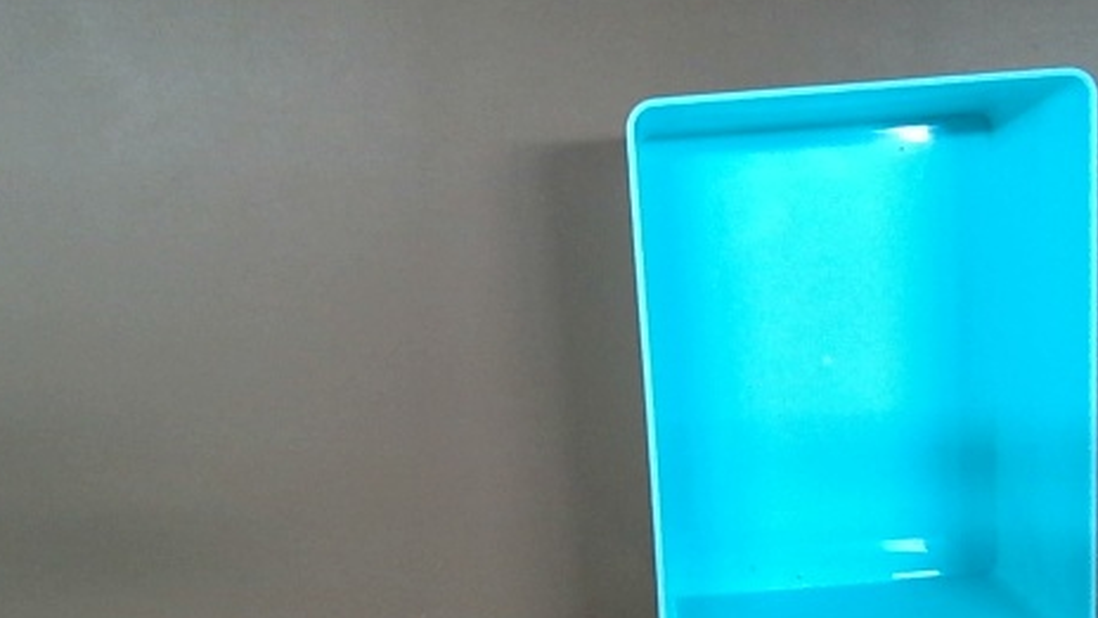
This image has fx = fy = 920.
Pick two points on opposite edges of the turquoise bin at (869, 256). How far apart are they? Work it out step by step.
Physical size ≈ 25.4 cm
Edge pixels: (646, 393), (1097, 364)
Size in the image = sqrt((1097 - 646)^2 + (393 - 364)^2) = 452 px
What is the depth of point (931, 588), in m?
0.585
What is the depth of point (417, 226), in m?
0.575
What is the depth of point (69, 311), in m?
0.582
